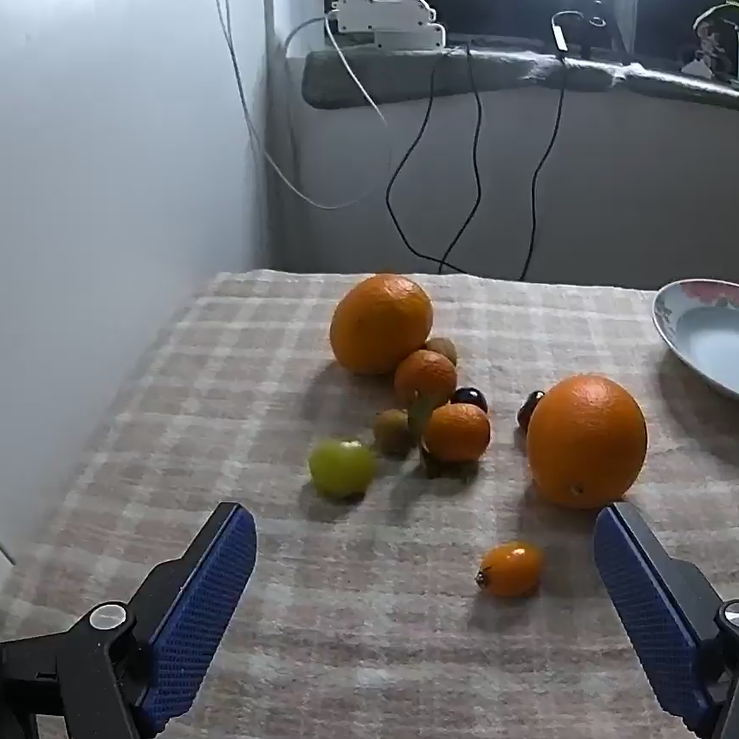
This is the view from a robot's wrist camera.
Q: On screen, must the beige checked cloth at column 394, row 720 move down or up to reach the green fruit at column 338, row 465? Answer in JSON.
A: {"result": "up"}
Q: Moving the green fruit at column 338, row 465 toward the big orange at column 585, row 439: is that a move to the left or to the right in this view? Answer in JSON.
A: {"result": "right"}
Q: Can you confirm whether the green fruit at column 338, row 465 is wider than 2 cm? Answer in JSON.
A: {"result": true}
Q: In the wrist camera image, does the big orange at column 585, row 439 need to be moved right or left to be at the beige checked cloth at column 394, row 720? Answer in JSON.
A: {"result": "left"}
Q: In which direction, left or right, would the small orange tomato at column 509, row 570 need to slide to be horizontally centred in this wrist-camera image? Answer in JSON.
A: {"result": "left"}
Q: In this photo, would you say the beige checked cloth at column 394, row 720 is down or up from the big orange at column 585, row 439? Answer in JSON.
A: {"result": "down"}
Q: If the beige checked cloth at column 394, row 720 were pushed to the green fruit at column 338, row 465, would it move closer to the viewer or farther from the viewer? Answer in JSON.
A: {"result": "farther"}
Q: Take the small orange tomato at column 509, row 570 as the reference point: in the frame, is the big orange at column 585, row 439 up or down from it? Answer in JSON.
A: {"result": "up"}
